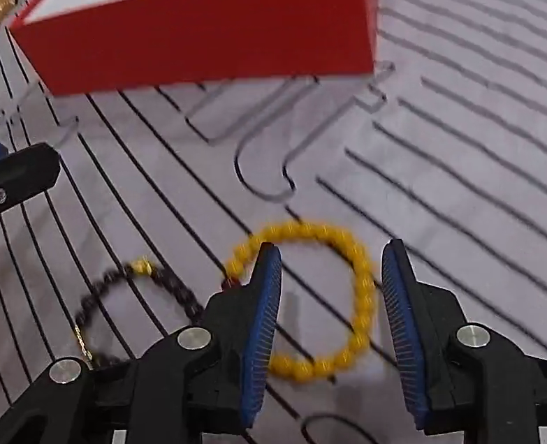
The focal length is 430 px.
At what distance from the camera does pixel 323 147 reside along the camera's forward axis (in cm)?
19.6

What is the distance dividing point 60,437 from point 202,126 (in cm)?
18.5

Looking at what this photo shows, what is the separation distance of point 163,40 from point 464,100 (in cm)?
15.9

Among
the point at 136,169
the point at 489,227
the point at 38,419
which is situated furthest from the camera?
the point at 136,169

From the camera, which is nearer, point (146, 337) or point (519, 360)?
point (519, 360)

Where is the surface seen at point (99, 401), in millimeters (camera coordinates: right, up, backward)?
(-34, -35, -74)

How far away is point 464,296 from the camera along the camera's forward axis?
146 mm

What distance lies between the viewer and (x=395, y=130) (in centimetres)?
18.8

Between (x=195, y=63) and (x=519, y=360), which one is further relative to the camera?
(x=195, y=63)

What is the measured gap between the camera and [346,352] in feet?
0.486

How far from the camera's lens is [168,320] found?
176mm

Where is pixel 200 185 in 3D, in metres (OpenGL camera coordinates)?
(-0.035, 0.017, -0.204)

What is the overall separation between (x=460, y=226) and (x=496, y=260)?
0.067 ft

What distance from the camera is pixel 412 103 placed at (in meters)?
0.193

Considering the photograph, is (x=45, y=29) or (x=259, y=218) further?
(x=45, y=29)

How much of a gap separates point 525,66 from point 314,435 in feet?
0.646

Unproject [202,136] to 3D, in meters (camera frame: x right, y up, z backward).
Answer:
(-0.037, 0.043, -0.219)

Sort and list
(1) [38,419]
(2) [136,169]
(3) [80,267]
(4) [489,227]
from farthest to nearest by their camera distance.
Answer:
(2) [136,169], (3) [80,267], (4) [489,227], (1) [38,419]

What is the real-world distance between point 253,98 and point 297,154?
0.155 ft

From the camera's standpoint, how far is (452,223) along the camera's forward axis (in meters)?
0.160

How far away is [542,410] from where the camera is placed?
6.4 cm

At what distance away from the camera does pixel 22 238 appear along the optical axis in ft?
0.723

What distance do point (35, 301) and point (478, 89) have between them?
0.247 m
